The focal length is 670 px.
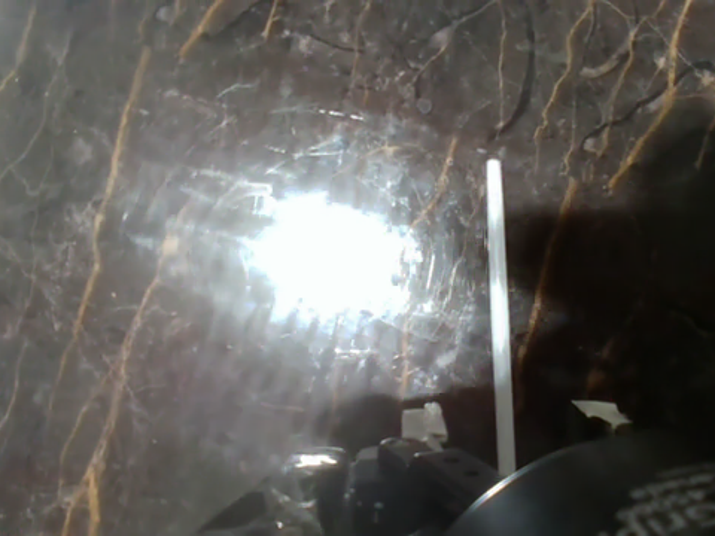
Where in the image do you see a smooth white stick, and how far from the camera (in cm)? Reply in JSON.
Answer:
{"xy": [498, 298], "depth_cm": 22.0}

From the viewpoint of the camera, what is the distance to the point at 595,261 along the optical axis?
217 mm

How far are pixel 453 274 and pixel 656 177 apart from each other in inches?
2.85

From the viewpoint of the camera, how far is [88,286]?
0.230 metres

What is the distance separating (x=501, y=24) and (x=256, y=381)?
142 millimetres

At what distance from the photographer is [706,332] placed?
0.214 metres

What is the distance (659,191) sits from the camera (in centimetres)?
21.5

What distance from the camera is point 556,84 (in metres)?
0.218

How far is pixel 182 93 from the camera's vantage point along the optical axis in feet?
0.747

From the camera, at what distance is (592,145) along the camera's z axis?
217 mm

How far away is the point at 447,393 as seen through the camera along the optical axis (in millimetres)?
221

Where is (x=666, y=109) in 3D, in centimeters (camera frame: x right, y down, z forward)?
(10.0, -5.1, 21.5)

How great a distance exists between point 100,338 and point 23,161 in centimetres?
6.4

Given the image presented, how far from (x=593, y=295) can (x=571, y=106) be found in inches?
2.44

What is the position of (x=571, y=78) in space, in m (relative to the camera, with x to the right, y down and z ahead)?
(0.070, -0.062, 0.217)
